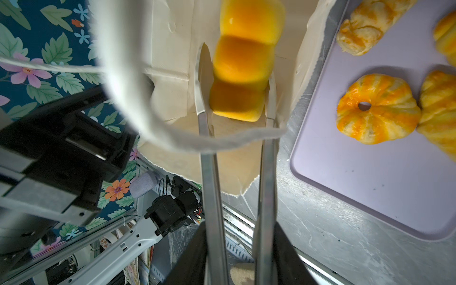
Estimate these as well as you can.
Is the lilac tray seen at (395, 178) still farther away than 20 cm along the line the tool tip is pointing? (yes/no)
No
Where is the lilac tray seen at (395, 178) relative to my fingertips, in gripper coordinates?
Right 28.1 cm / down 10.2 cm / forward 15.9 cm
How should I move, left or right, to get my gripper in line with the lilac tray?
Right
